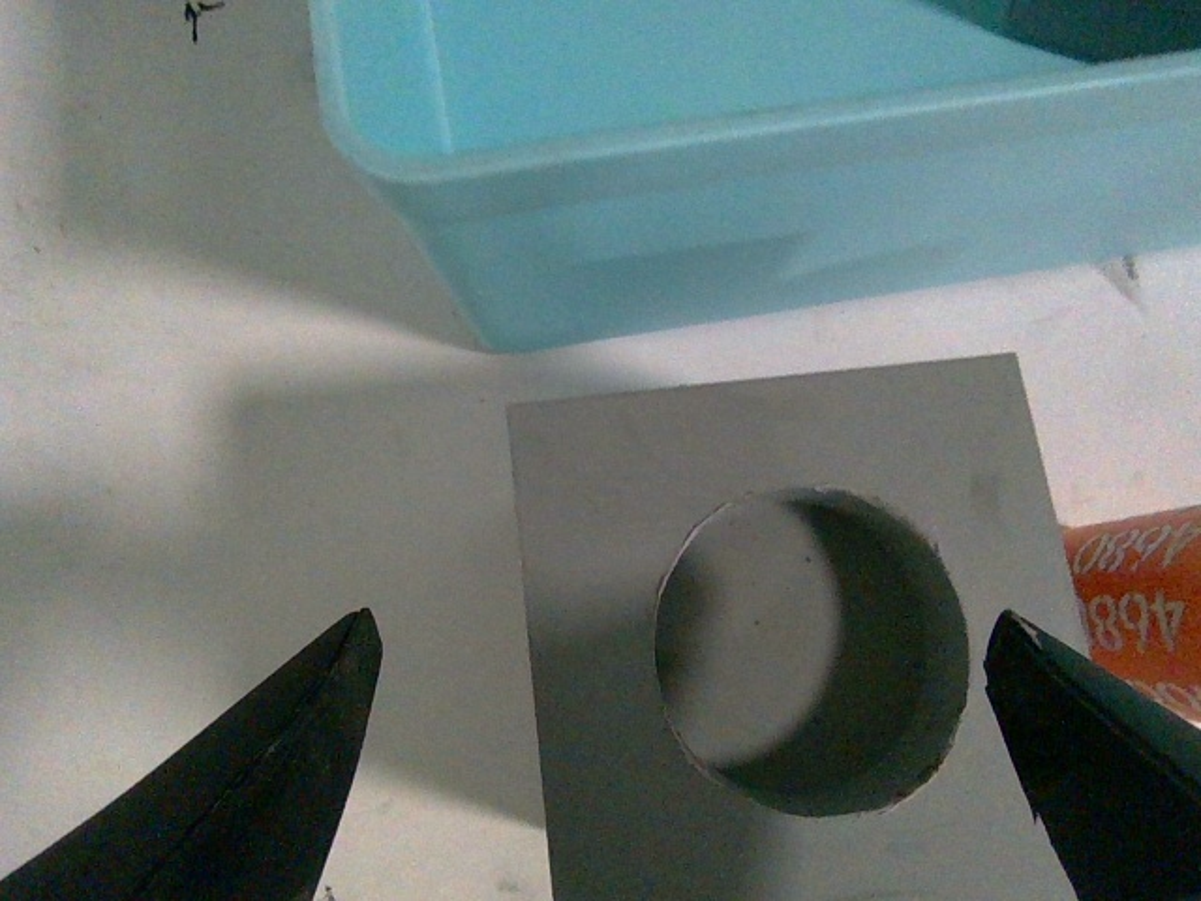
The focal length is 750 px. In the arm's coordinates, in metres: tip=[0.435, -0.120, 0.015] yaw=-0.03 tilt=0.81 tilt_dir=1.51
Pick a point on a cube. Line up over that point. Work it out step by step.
Cube: at (622, 547)
Spot straight below the gripper: (651, 627)
Gap right in the picture ≈ -0.004 m
Gap up in the picture ≈ 0.012 m
Picture right, in the arm's axes = (cos(yaw), sin(yaw)) = (cos(-0.03), sin(-0.03)) = (1.000, -0.030)
Picture up, in the arm's axes = (-sin(yaw), cos(yaw)) = (0.030, 1.000)
Move = gap right × picture right + gap up × picture up = -0.004 × (1.000, -0.030) + 0.012 × (0.030, 1.000) = (-0.004, 0.012) m
Goal = tip + move = (0.435, -0.120) + (-0.004, 0.012) = (0.431, -0.108) m
Distance to move = √((-0.004)² + 0.012²) = 0.013 m
Already lined up (within 0.02 m)? 0.013 < 0.02, so yes
